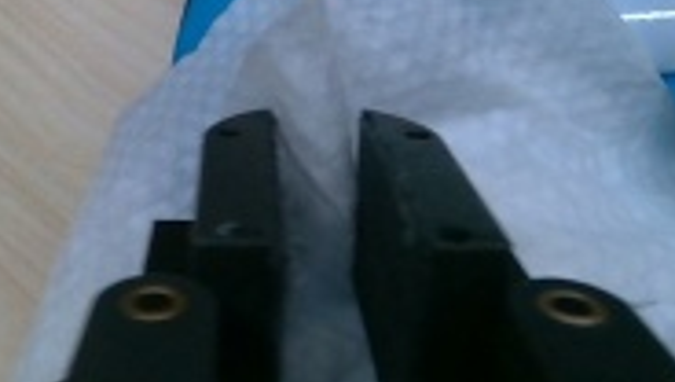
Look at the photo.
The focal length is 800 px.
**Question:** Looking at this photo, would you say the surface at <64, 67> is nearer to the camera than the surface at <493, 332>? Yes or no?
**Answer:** No.

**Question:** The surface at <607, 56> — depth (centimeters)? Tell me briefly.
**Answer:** Somewhere near 11.5 centimeters.

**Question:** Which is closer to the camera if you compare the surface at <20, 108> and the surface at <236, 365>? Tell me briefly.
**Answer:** Looks like the surface at <236, 365>.

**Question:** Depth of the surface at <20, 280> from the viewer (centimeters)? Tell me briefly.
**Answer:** Somewhere near 15.9 centimeters.

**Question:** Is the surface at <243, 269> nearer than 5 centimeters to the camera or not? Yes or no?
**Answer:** No.

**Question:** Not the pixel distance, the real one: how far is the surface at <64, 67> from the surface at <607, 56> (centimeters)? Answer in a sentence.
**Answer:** That's roughly 12.3 centimeters.

